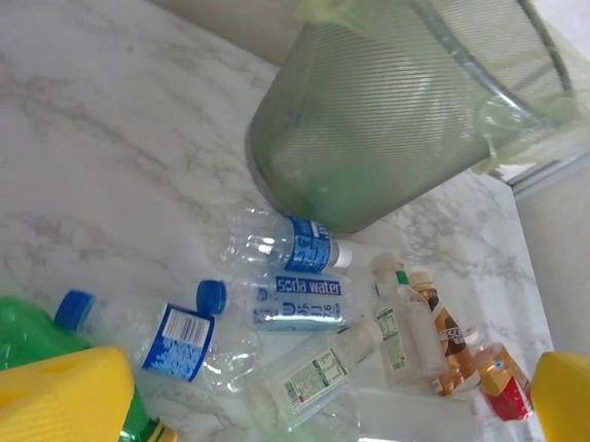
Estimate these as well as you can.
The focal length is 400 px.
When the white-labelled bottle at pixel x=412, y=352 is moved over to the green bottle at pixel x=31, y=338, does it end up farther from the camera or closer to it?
Closer

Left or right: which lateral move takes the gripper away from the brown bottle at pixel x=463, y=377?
Left

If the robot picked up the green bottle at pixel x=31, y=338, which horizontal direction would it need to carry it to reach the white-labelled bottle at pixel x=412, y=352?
Right

